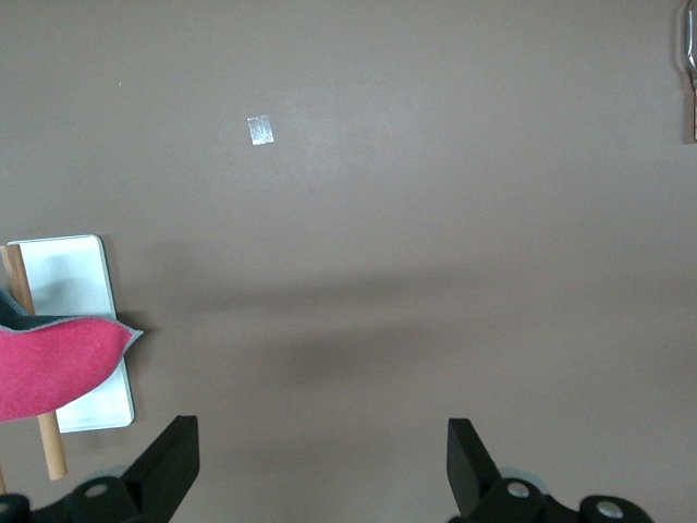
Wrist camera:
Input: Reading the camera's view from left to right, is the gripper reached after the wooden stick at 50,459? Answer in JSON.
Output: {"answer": "yes"}
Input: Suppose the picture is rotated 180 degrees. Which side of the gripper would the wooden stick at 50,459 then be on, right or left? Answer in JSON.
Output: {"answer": "right"}
